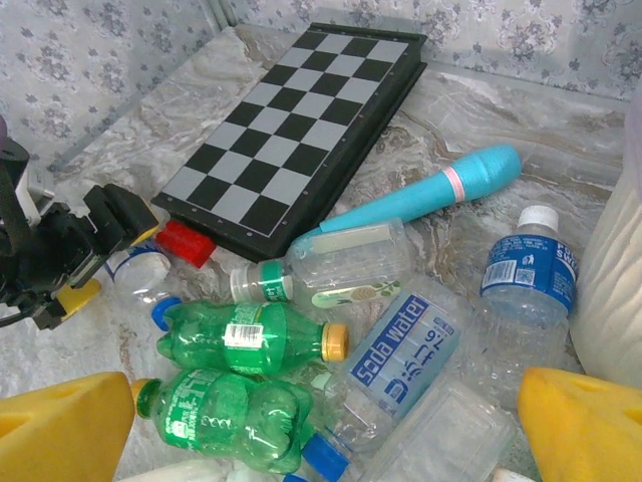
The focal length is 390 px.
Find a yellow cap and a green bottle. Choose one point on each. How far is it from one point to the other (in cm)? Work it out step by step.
Yellow cap: pixel (335, 343), depth ≈ 30.4 cm
Green bottle: pixel (248, 338), depth ≈ 30.5 cm
Difference in the image plane ≈ 6.8 cm
Depth difference = 30.5 − 30.4 = 0.1 cm
Distance = √(difference in the image plane² + depth difference²) = √(6.8² + 0.1²) = 6.8 cm
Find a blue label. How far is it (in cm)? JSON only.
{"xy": [540, 263], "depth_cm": 28.2}
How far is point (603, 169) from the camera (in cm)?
38.5
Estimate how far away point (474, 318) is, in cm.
29.5
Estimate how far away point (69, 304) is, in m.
0.385
